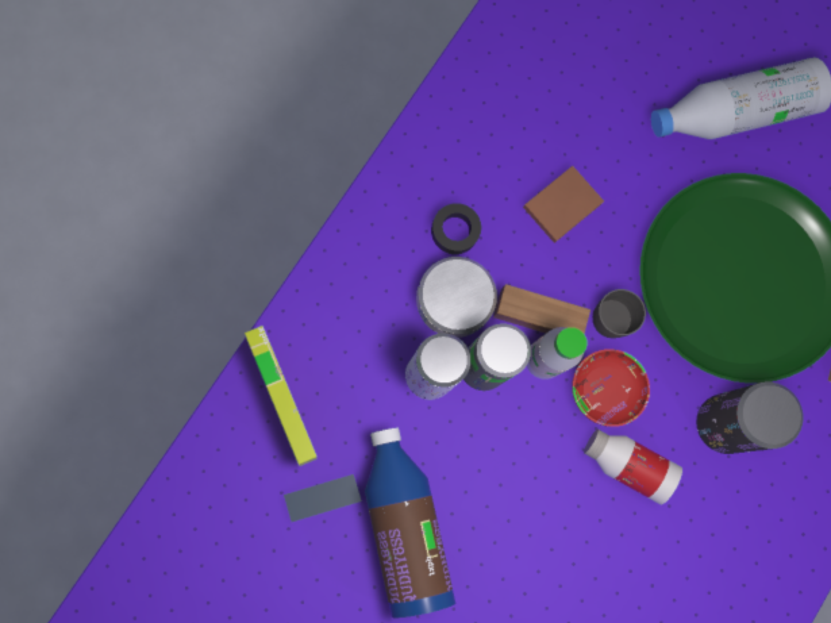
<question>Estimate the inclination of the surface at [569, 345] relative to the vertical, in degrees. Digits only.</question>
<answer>90</answer>
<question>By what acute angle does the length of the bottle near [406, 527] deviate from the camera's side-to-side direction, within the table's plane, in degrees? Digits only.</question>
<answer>77</answer>
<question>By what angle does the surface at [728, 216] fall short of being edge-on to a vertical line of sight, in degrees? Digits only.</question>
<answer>90</answer>
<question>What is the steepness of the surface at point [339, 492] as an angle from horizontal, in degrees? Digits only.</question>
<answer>0</answer>
